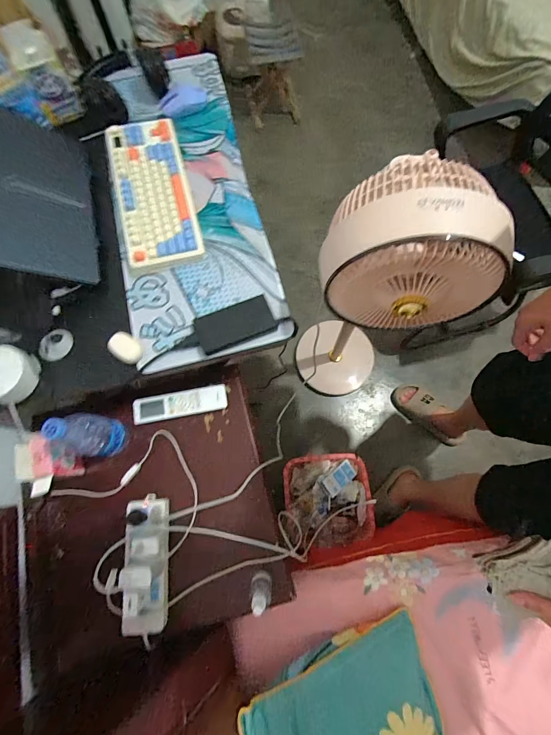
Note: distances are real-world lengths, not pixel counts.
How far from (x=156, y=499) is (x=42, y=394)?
28.5 cm

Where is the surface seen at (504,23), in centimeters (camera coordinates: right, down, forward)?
(79.8, -119.8, 116.5)

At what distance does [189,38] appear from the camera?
4.566 feet

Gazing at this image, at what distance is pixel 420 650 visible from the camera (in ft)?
2.172

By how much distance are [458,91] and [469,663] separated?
1930 mm

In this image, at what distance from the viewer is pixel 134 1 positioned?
1.286 metres

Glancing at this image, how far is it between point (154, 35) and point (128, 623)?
2.003 m

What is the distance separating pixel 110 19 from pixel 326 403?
5.641ft

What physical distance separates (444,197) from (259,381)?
94.3cm

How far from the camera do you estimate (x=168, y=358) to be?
60.6cm

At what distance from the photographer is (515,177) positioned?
1.191 m

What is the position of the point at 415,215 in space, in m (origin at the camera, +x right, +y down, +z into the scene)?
(0.170, -0.185, 0.405)

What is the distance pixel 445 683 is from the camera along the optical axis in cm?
64.2

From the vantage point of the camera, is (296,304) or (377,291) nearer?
(377,291)

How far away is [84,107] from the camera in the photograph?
0.710 meters

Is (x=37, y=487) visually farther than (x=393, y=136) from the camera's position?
No

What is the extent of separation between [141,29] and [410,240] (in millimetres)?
1707

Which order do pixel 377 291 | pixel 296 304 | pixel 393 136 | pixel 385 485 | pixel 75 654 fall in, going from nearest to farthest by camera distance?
pixel 377 291 → pixel 75 654 → pixel 385 485 → pixel 296 304 → pixel 393 136

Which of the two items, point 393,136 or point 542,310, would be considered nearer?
point 542,310

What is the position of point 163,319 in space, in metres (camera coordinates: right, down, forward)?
(-0.212, -0.091, 0.630)

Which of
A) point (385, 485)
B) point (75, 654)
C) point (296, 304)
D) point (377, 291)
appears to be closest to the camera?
point (377, 291)

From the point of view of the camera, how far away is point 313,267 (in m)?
1.411

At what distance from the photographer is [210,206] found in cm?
69.2
